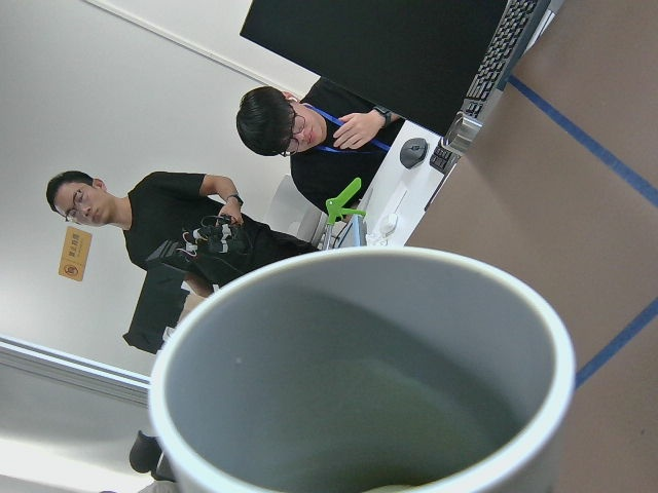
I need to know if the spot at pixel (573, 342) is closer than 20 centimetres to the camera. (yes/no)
no
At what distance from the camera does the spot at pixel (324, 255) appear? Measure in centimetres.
13.5 centimetres
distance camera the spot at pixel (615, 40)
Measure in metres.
0.462 metres
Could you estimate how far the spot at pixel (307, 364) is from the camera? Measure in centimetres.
14.2 centimetres
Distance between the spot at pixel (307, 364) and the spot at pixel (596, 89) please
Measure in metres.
0.456 metres
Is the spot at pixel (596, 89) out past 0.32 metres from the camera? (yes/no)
yes
